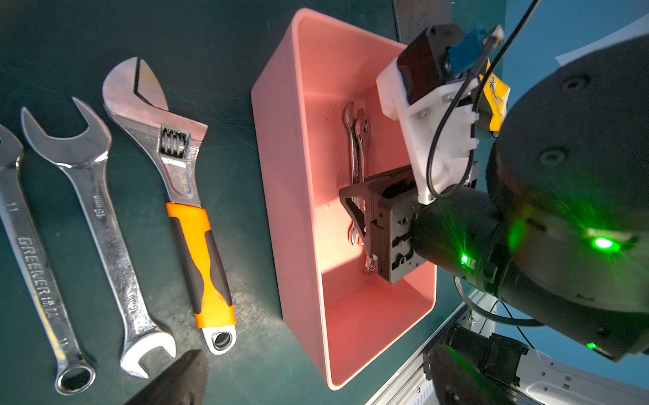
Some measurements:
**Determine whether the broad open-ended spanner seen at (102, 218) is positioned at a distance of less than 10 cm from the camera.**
No.

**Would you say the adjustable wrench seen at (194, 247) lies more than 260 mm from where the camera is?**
No.

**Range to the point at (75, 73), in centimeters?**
13.0 cm.

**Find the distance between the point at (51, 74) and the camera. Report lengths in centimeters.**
12.5 cm.

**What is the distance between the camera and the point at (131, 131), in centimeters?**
14.0 cm.

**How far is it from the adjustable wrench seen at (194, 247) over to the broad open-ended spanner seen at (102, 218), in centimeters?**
5.4 cm.

